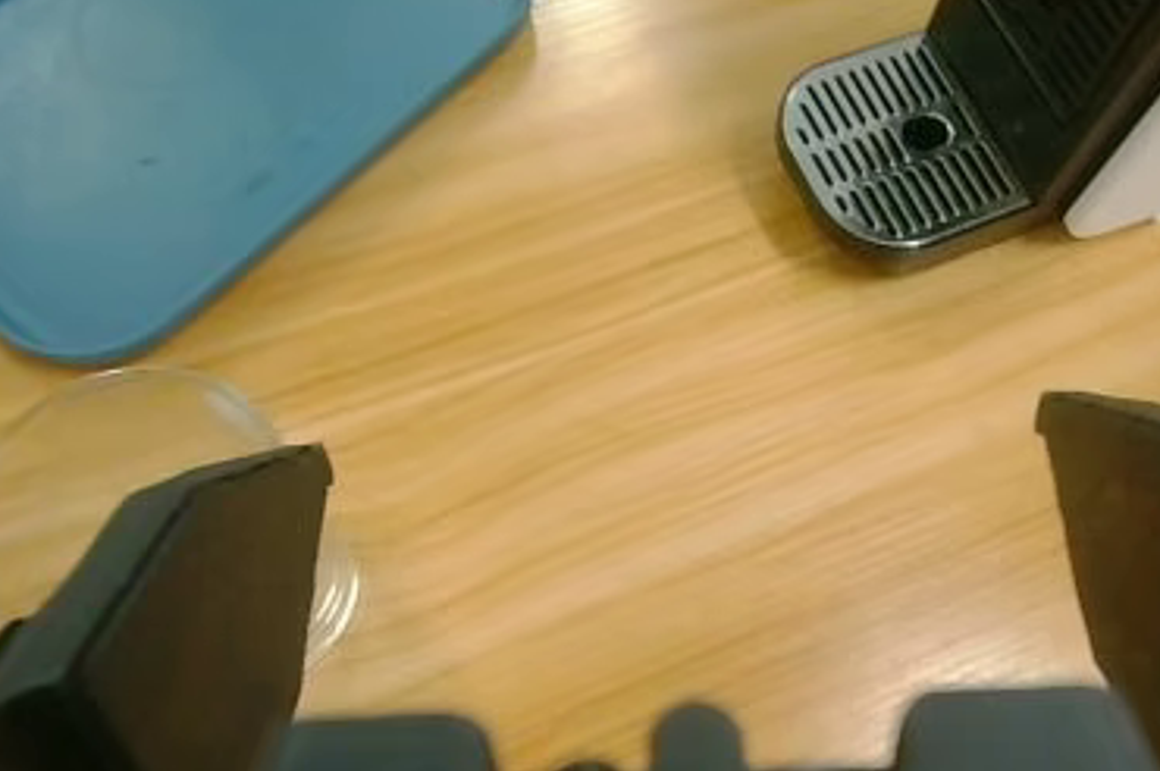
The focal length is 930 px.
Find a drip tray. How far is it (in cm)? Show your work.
Pixel: (895, 161)
Edge pixels: (834, 62), (948, 246)
Size in the image = sqrt((948 - 834)^2 + (246 - 62)^2) = 216 px
True size ≈ 8.2 cm
Distance from the camera = focal length * true size / size in the image = 930 * 8.2 / 216 = 35.3 cm
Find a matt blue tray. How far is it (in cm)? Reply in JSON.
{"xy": [142, 79], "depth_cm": 34.1}
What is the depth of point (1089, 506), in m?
0.11
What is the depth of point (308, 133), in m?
0.34
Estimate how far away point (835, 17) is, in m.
0.39
